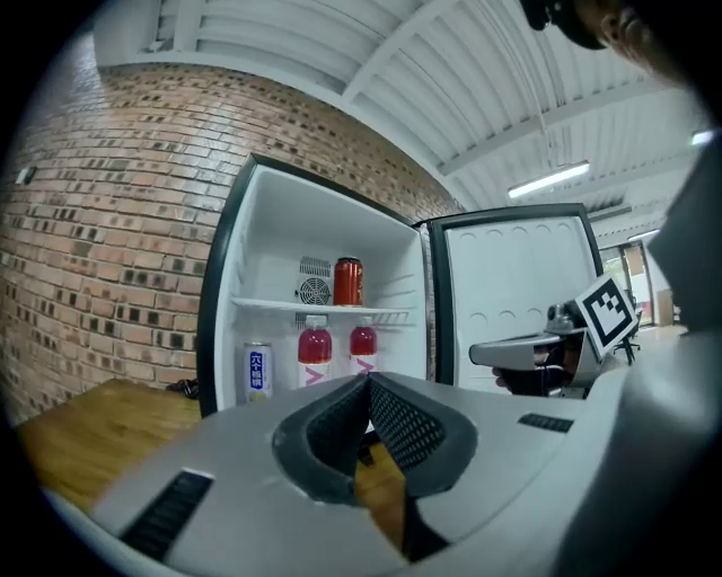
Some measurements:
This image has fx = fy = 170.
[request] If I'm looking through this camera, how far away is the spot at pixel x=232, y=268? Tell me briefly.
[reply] 6.9 in from the camera.
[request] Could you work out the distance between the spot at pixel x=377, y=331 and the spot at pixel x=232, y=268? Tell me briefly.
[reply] About 15.2 in, straight-line.
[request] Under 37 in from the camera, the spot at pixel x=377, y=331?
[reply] yes
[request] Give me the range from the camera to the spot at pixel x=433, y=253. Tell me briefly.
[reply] Approximately 14.4 in.
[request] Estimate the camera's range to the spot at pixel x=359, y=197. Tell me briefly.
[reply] Around 12.2 in.
